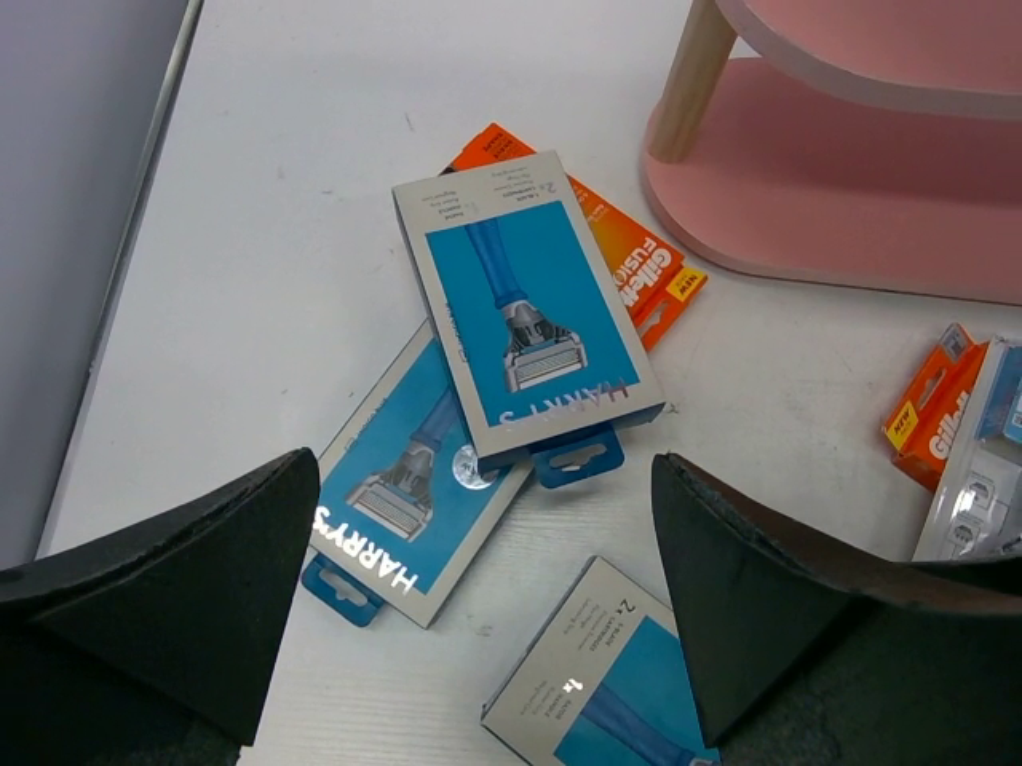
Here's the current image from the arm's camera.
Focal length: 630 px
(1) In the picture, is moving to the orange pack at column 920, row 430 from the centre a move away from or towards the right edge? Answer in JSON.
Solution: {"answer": "towards"}
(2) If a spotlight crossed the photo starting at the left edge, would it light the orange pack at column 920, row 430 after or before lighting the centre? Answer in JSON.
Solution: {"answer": "after"}
